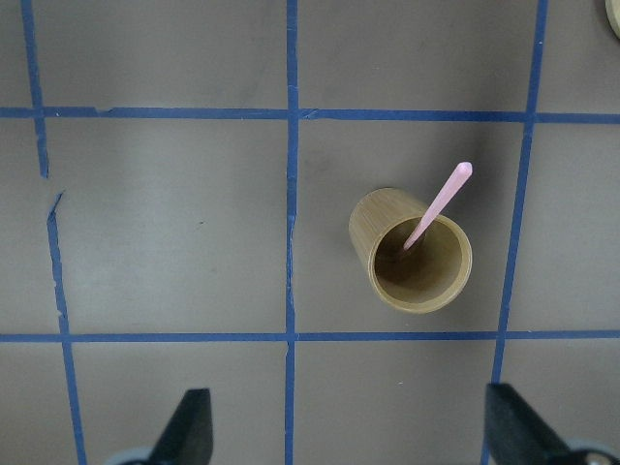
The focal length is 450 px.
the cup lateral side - right
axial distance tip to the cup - 9 inches
